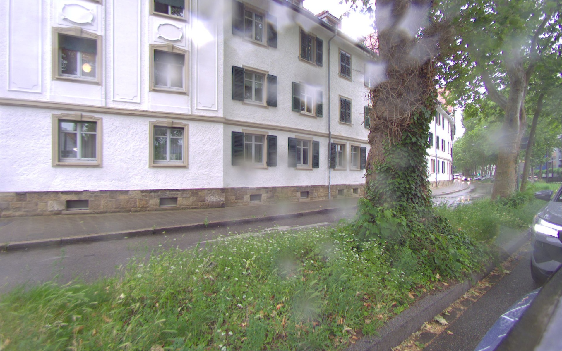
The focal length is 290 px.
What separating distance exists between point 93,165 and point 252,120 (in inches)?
268

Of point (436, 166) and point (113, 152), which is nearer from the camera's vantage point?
point (113, 152)

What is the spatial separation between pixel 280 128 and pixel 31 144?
10097mm

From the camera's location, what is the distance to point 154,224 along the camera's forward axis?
27.2 feet

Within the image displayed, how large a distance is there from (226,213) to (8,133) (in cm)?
779

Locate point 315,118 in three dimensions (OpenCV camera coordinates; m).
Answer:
(2.25, -3.02, 16.90)

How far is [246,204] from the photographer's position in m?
13.7

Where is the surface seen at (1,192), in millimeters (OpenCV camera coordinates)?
(-9194, 641, 9682)

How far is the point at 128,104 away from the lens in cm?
1130

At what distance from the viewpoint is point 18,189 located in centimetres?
993

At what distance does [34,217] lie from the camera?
9.83m

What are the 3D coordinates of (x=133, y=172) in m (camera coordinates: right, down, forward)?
(-5.62, 0.00, 11.40)

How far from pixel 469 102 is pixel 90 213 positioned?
75.1 ft

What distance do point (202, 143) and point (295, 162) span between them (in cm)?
534

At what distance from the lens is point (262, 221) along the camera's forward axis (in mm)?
10328

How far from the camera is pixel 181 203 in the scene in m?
12.0

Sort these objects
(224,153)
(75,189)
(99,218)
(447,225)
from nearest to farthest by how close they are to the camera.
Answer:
(447,225)
(99,218)
(75,189)
(224,153)

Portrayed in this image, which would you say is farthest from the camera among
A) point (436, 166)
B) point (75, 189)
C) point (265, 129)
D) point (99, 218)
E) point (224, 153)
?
point (436, 166)

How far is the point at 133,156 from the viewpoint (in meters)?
11.4

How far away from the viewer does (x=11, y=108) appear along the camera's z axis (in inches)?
388

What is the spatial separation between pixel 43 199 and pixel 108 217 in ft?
7.86

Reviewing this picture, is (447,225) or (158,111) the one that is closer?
(447,225)
